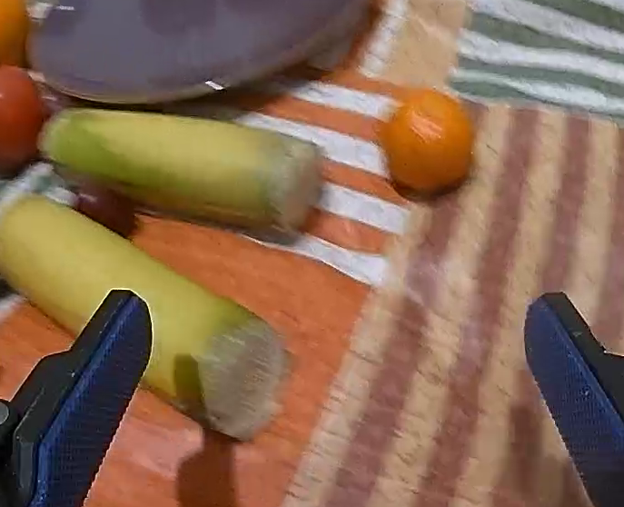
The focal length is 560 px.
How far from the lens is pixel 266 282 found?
19.5 cm

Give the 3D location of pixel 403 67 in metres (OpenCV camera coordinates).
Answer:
(0.043, -0.086, 0.248)

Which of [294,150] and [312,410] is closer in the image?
[312,410]

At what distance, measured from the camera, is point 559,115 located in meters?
0.220

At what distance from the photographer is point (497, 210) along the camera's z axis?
8.03 inches

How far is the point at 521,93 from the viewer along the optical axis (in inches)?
9.19

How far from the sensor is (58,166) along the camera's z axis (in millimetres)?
213

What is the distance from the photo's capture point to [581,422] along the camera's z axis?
0.085 meters

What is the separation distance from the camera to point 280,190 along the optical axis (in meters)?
0.185

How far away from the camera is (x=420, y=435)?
0.162m

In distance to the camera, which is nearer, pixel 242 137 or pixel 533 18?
pixel 242 137

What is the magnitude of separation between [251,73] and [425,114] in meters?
0.074

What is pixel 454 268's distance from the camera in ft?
0.642

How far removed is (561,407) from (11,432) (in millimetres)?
93

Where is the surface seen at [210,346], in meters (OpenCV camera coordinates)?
(-0.026, 0.024, 0.143)

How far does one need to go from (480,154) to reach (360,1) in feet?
0.301

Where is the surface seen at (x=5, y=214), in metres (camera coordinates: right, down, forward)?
(-0.108, -0.010, 0.177)

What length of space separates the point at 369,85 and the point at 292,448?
158 millimetres

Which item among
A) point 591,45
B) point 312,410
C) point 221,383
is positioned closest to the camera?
point 221,383

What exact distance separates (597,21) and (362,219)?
0.552 feet

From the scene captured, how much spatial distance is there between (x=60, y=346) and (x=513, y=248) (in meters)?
0.161

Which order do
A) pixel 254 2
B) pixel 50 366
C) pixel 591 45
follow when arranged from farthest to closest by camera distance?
pixel 254 2, pixel 591 45, pixel 50 366

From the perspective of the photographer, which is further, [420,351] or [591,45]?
[591,45]
